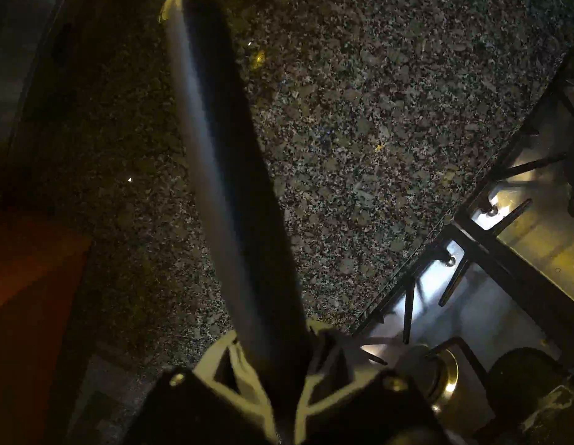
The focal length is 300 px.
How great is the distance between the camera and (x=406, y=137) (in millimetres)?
415

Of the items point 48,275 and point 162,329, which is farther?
point 162,329

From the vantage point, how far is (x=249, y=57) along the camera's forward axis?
38.3 centimetres

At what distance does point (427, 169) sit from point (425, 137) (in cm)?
4.5

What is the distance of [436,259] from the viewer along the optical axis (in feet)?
1.27

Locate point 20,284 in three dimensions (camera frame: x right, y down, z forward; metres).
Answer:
(-0.328, 0.073, 0.319)

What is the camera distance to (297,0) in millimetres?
360

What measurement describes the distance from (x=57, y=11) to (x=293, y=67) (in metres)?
0.32

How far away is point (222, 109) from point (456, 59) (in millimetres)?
435

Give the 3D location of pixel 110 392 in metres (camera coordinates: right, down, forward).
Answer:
(-0.393, 0.374, 0.593)

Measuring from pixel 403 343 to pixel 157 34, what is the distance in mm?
505

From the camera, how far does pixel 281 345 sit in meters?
0.08

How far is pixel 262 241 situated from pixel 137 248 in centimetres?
46.2

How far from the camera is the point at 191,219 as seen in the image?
1.500 feet

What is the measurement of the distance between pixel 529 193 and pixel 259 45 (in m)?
0.37

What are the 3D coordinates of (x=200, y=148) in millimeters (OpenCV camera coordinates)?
(-22, -19, 76)

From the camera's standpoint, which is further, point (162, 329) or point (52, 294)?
point (162, 329)

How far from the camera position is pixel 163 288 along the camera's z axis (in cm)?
49.8

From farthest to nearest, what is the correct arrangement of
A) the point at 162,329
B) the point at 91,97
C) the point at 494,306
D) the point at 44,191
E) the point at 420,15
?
the point at 162,329
the point at 44,191
the point at 91,97
the point at 420,15
the point at 494,306

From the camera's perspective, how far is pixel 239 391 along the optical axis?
0.08m

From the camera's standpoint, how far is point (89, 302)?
510mm

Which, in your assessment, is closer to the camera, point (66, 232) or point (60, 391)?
point (66, 232)

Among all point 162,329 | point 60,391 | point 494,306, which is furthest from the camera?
point 60,391
